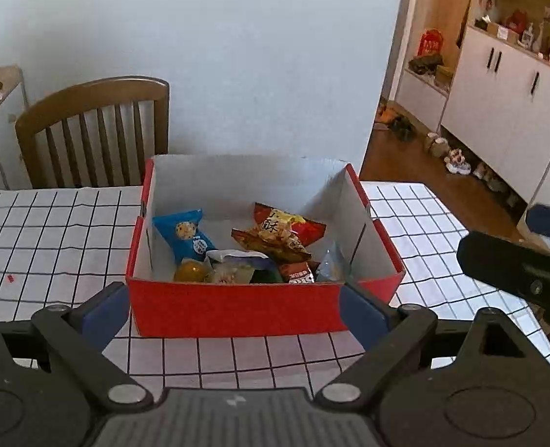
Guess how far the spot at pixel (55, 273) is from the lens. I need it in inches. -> 16.4
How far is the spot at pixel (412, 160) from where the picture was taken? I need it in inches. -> 96.4
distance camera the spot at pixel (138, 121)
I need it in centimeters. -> 99.0
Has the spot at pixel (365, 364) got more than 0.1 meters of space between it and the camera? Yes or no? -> no
